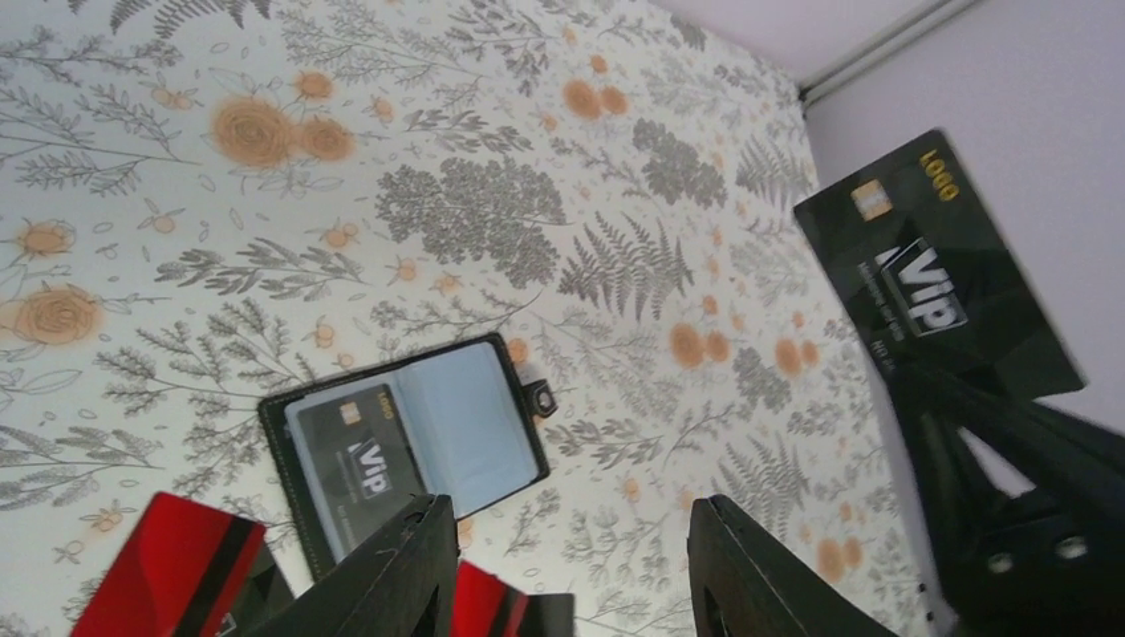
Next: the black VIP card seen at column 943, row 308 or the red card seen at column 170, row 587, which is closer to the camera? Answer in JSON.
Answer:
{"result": "black VIP card"}
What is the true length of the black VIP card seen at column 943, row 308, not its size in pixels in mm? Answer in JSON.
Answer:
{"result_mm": 80}
